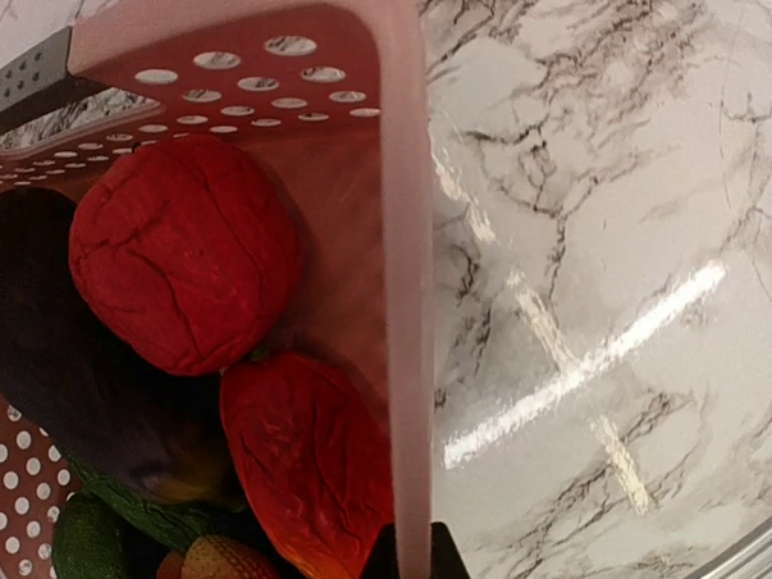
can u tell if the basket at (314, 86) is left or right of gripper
Left.

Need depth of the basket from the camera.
About 0.079 meters.

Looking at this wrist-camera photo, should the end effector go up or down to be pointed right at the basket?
Up.

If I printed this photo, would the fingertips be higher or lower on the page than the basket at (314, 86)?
Lower.

